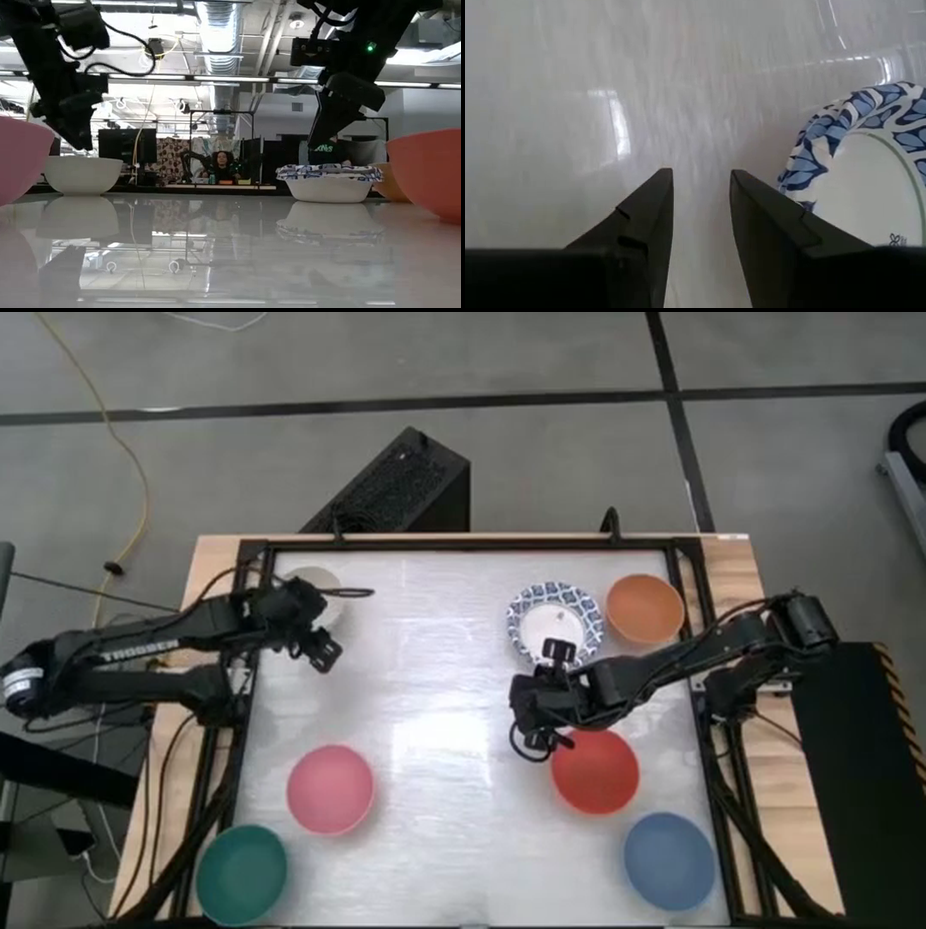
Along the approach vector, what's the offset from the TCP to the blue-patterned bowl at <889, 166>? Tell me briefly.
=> 4.5 in in the pointing direction.
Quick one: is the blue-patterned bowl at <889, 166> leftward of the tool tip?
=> No.
